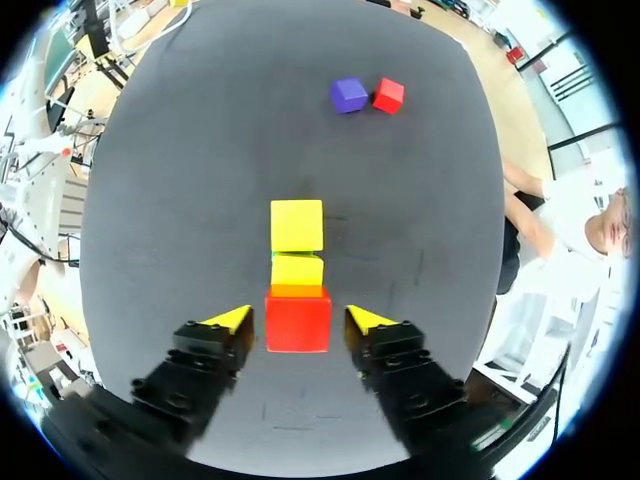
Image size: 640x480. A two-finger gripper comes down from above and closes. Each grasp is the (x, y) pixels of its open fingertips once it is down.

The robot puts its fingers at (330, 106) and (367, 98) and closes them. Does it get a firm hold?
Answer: Yes

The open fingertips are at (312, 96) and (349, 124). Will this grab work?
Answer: No

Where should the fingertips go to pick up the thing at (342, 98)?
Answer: [[314, 97], [368, 87]]

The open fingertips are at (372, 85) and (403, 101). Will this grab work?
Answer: Yes

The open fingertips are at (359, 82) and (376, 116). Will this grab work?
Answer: No

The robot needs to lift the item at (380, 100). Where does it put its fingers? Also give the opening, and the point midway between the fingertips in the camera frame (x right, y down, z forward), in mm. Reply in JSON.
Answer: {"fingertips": [[367, 90], [405, 107]], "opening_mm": 53, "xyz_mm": [99, -166, 209]}

